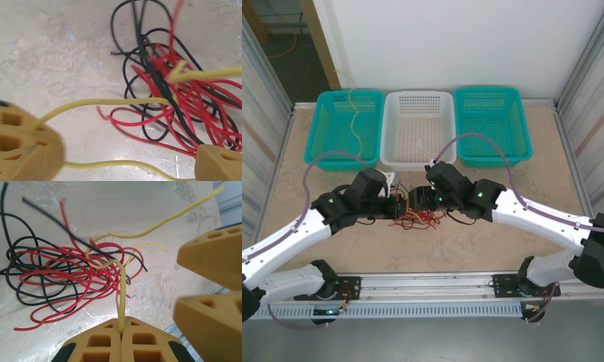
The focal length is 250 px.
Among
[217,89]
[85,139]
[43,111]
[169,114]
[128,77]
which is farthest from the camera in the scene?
[43,111]

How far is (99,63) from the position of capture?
322 mm

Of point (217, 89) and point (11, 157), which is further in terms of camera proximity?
point (217, 89)

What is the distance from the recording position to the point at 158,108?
11.01 inches

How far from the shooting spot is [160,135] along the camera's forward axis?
0.917 feet

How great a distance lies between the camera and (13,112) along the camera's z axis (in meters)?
0.129

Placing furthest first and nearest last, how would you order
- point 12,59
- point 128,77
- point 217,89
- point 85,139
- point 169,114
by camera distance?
point 12,59
point 85,139
point 128,77
point 169,114
point 217,89

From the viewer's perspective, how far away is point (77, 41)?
0.342m

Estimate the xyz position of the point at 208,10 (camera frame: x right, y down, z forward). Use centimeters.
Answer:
(9.4, -8.7, 26.0)

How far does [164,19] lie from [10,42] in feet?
0.883

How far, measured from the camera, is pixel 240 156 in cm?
8.3

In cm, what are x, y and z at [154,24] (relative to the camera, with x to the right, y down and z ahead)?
(4.0, -7.9, 28.9)

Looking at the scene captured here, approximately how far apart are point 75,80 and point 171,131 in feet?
0.487

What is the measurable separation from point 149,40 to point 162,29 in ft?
0.063

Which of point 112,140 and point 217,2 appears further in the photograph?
point 112,140

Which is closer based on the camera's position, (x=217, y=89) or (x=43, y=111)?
(x=217, y=89)

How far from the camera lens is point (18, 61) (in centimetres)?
39.7

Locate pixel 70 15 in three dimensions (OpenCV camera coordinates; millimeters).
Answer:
(-73, -110, 351)

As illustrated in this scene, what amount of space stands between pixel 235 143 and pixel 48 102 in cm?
24.7

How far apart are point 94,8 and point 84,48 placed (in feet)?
0.185

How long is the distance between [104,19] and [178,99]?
0.496 ft

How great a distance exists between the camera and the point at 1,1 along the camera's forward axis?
1.409ft

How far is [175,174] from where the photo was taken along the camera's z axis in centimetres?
27.0
